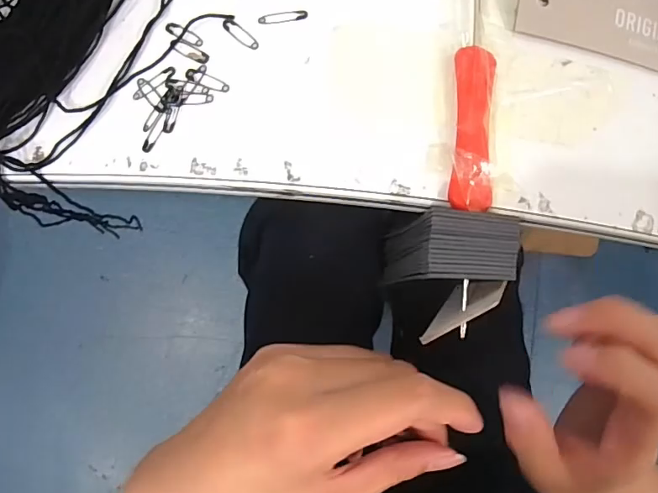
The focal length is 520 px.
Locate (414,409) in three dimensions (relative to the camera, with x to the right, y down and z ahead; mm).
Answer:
(27, 52, 159)

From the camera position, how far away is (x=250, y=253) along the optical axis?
0.520 metres

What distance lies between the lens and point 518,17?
0.606ft

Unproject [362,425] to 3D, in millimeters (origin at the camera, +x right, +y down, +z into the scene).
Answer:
(10, 57, 158)

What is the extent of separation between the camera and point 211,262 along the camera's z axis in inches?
36.13

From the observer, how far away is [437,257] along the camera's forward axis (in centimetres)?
17.2

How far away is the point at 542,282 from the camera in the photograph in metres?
0.913

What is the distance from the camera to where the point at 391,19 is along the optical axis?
0.621 feet

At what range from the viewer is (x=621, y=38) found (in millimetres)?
183

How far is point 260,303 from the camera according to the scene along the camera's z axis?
51.1 centimetres

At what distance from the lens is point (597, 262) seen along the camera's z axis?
871 mm

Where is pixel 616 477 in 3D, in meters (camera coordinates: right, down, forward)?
(0.112, 0.090, 0.166)
